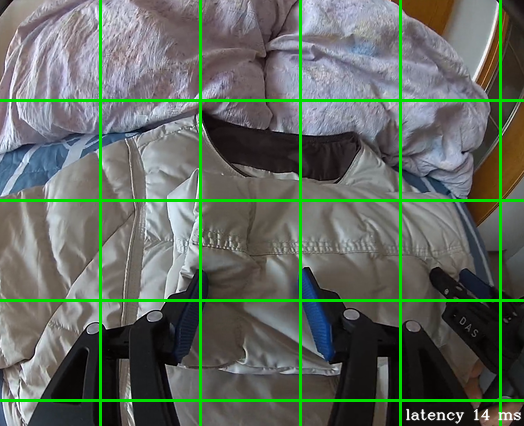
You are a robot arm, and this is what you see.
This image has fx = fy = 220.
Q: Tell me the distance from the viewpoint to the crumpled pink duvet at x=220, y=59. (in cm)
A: Approx. 21.4 centimeters
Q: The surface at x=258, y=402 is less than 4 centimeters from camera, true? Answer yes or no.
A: No
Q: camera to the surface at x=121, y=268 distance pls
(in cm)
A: Approx. 13.4 centimeters
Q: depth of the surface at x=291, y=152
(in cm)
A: Approx. 26.1 centimeters
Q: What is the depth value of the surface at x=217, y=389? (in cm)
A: Approx. 9.3 centimeters
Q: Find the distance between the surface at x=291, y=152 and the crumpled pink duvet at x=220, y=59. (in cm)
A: Approx. 14.9 centimeters
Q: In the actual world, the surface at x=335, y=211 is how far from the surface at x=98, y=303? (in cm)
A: Approx. 19.1 centimeters
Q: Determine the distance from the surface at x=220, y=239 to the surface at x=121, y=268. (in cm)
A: Approx. 8.5 centimeters
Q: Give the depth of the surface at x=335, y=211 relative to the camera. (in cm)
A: Approx. 16.2 centimeters
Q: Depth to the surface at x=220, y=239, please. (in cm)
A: Approx. 12.2 centimeters
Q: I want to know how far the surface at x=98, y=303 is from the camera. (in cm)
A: Approx. 11.1 centimeters
